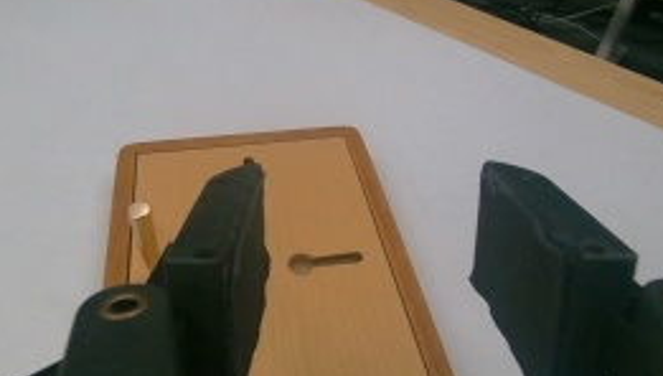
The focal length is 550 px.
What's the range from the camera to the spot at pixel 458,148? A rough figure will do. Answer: ~12 inches
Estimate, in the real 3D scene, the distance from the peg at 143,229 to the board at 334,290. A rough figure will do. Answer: ~3 inches
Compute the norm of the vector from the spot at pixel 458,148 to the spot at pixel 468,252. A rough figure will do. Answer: ~3 inches
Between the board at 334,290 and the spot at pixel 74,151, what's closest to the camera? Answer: the board at 334,290
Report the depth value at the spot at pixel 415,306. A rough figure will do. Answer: ~8 inches
